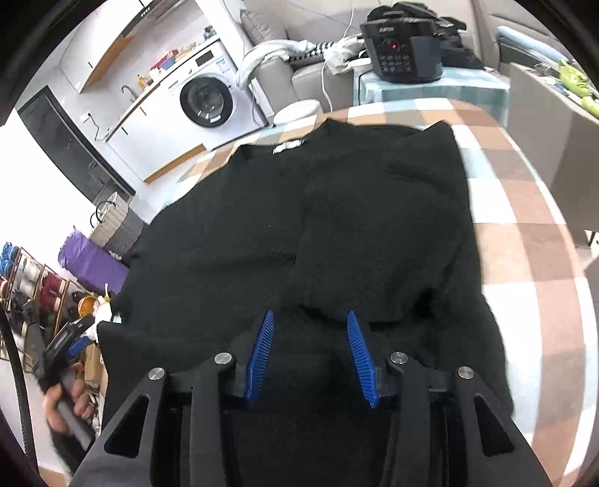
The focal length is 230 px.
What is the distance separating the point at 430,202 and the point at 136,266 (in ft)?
1.42

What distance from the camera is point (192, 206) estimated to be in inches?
12.71

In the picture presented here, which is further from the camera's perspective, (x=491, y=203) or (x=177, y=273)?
(x=177, y=273)

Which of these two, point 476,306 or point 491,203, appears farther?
point 491,203

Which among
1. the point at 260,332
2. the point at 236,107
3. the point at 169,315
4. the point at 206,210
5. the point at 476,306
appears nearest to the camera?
the point at 260,332

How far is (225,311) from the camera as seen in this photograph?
0.692 feet

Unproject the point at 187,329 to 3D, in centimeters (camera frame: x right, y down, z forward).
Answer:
(-13.1, 8.2, 21.3)

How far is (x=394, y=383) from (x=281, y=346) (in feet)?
0.40

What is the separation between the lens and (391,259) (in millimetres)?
163

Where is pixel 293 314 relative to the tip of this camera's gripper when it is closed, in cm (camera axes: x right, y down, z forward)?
(-1.3, 1.3, 5.6)

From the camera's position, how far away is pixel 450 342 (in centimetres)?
12.6

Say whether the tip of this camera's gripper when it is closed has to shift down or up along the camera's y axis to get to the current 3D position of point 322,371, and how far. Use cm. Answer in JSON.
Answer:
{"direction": "down", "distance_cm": 4.8}

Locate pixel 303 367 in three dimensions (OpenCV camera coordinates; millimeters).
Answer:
(-3, 84, 155)

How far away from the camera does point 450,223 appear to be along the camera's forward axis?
164mm

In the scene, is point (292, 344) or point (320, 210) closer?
point (292, 344)

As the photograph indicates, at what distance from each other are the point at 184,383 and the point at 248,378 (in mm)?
25

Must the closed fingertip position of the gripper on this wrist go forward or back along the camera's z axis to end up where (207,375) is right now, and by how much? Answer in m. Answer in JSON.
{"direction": "back", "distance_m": 0.063}

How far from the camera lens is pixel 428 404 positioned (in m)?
0.05

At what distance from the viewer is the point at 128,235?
1.16 metres

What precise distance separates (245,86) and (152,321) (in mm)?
1714

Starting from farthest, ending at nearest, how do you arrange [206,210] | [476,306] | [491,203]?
[206,210]
[491,203]
[476,306]

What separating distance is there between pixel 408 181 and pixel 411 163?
2.6cm

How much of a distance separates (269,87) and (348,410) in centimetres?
181.2

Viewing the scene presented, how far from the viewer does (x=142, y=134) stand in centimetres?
188.5

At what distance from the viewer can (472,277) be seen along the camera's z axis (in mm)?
131

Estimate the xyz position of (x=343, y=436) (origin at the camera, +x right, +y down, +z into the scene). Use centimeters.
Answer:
(2.5, 12.8, 12.0)

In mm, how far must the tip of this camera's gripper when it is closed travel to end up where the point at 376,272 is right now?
64
